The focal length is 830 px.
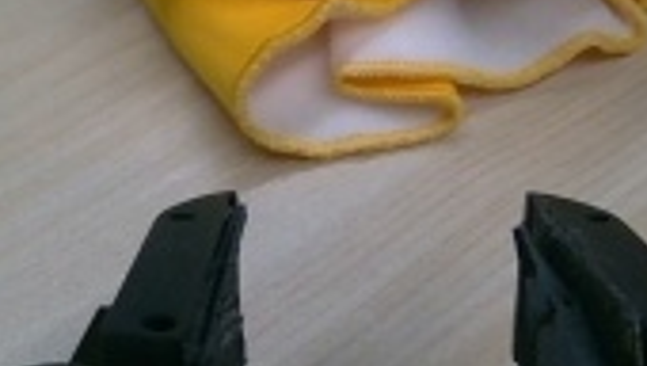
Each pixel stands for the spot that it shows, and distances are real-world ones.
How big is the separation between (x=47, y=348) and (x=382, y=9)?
0.276 feet

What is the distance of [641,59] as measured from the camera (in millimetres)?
178

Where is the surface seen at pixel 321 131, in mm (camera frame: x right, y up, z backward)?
(0, 9, -153)

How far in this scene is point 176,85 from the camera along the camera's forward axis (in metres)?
0.157

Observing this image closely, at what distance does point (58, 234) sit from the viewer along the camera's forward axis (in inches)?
5.29

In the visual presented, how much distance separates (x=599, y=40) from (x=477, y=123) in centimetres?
3.3

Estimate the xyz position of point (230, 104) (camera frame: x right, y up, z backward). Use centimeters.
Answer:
(-1.6, 1.3, -14.5)

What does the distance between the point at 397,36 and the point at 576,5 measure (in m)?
0.041

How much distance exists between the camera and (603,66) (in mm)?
175

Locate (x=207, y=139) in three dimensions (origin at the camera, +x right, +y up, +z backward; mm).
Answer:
(-21, 8, -150)

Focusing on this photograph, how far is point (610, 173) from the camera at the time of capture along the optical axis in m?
0.158

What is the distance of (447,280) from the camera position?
0.139 m

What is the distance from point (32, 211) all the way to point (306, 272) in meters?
0.047

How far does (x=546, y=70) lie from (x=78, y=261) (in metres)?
0.096

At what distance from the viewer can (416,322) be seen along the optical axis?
0.437 ft

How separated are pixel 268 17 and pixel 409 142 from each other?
0.113 feet

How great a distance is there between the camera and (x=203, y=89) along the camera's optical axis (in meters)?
0.157

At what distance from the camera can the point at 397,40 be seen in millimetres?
157
